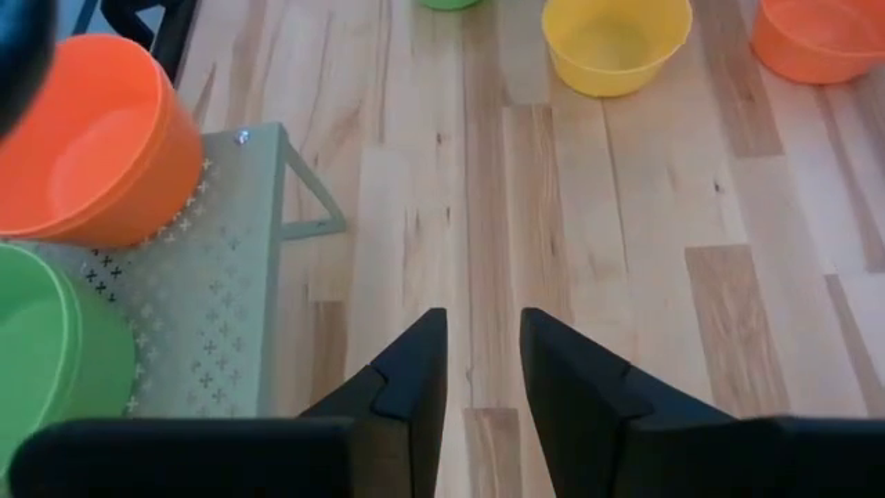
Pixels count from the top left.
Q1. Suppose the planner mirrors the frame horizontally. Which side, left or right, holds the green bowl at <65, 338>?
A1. right

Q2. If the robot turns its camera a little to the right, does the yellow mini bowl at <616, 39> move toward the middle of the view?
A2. yes

